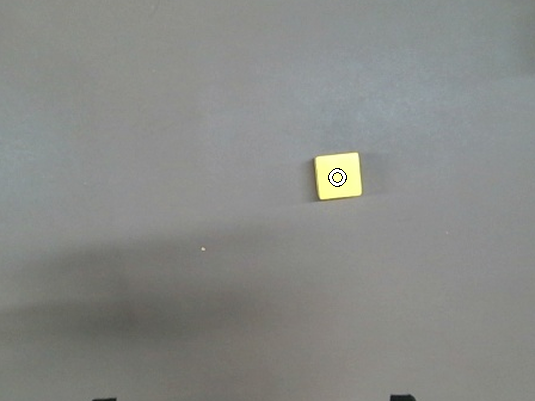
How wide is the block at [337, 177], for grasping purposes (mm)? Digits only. 54
